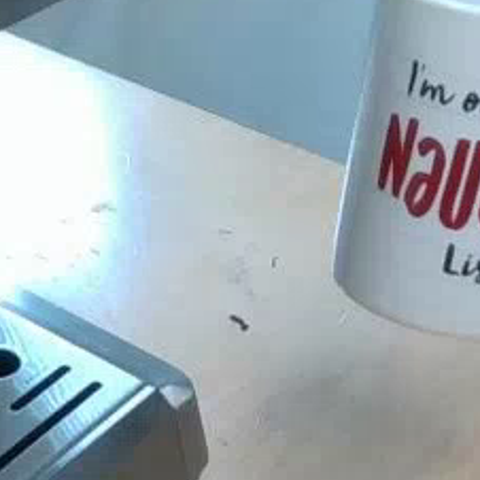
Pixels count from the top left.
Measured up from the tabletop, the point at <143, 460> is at 4 cm.
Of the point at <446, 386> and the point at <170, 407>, the point at <446, 386> is lower.
